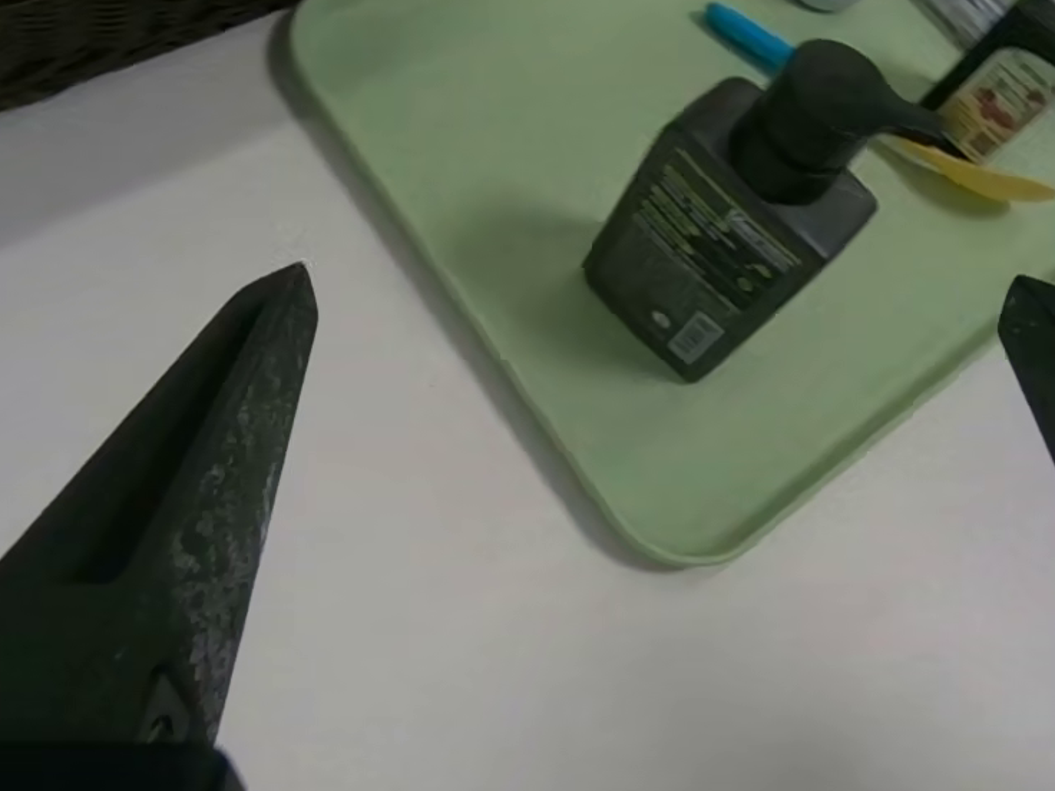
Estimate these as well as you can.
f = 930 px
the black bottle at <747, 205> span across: 6 centimeters.
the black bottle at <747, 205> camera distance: 26 centimeters.
